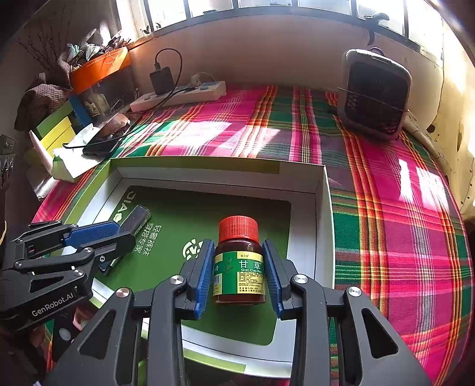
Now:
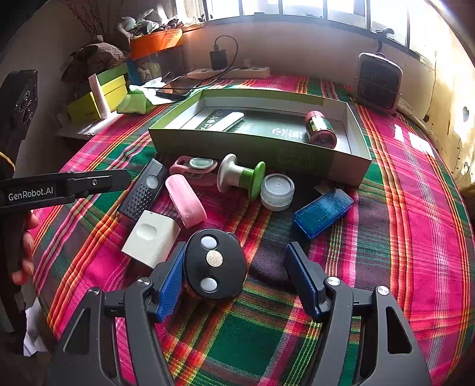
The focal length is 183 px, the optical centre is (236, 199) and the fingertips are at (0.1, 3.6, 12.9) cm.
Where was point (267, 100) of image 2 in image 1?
[192, 171]
